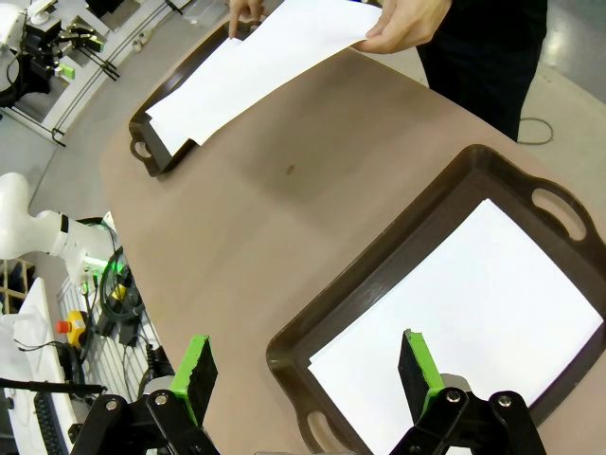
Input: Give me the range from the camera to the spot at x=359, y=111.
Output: Depth: 50.6 cm.
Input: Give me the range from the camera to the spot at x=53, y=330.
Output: Depth: 93.6 cm.
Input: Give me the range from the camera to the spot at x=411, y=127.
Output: Depth: 45.7 cm.
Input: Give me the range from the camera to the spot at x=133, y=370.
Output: Depth: 73.7 cm.
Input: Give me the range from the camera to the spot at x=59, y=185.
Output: Depth: 319.5 cm.
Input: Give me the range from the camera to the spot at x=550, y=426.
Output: Depth: 25.9 cm.
